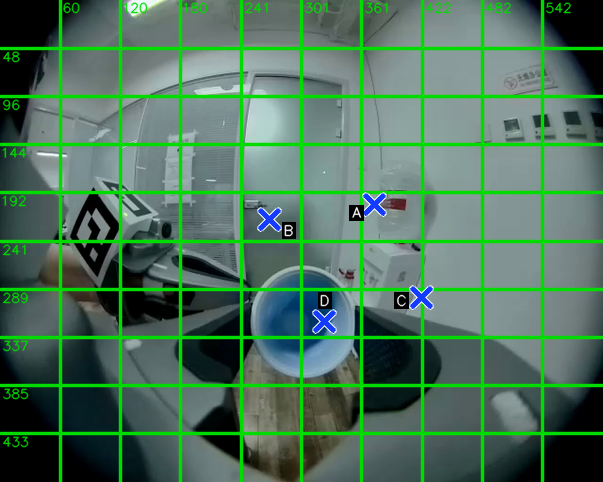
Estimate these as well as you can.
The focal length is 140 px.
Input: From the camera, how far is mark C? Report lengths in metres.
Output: ~0.634 meters.
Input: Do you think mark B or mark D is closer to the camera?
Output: Mark D.
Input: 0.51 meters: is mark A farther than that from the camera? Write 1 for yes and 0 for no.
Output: 1
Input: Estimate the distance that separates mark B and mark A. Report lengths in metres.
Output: ~0.934 meters.
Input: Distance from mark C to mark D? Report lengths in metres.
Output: ~0.882 meters.
